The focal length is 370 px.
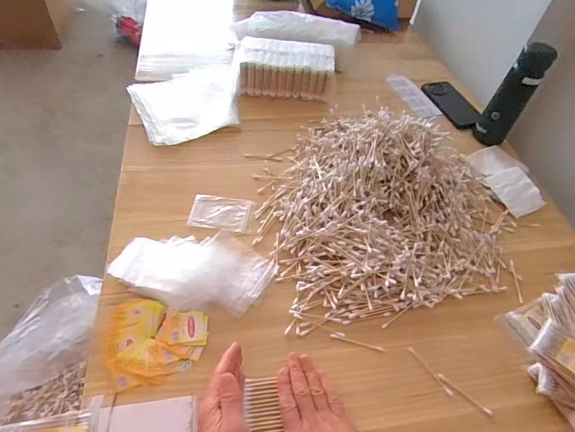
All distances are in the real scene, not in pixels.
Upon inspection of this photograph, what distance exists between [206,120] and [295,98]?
0.654 feet

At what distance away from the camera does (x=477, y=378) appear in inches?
17.99

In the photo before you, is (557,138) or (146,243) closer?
(146,243)

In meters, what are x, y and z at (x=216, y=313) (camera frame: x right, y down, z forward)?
(-0.092, 0.125, 0.478)

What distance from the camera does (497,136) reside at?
68.8 cm

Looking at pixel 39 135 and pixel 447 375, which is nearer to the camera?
pixel 447 375

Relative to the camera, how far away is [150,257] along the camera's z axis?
50.2 centimetres

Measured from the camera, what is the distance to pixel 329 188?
56.5 cm

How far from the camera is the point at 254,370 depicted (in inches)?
17.46

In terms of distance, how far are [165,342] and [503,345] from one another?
1.403 feet

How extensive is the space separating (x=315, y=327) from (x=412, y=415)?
147mm

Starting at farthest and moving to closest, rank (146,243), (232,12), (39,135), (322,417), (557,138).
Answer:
(39,135) > (232,12) > (557,138) > (146,243) > (322,417)

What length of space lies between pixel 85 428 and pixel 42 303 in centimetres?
50.8

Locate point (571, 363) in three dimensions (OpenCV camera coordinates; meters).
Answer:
(0.313, 0.163, 0.410)

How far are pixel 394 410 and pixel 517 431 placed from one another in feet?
0.464

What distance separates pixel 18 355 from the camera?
2.437 feet

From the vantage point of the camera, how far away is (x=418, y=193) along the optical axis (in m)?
0.578

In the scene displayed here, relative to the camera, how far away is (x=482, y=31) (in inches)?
33.19

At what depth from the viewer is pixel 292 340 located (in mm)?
470

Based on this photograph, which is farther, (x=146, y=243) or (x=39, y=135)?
(x=39, y=135)

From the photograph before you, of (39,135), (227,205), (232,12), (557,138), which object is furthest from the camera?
(39,135)

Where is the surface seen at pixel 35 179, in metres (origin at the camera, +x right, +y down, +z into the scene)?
(-0.872, -0.125, 1.286)

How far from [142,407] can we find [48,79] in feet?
5.068
